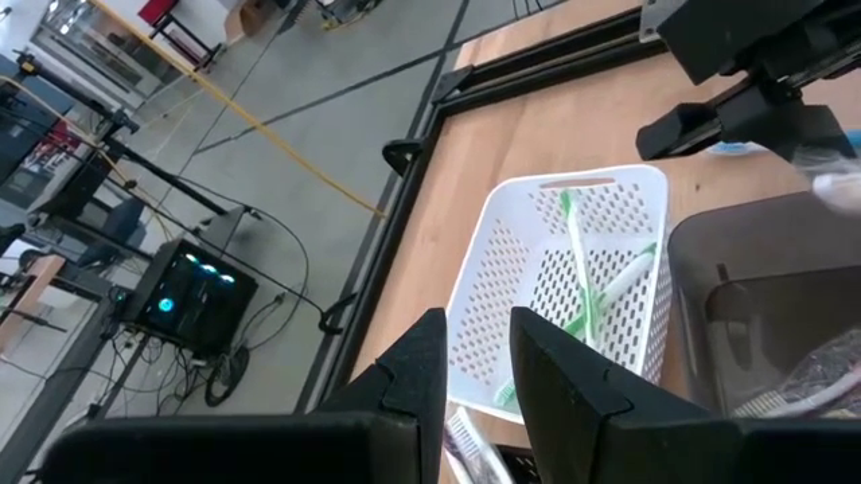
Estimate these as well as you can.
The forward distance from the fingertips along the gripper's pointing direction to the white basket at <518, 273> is 0.279 metres.
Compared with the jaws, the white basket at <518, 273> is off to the right.
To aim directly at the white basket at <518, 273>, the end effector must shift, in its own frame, down.
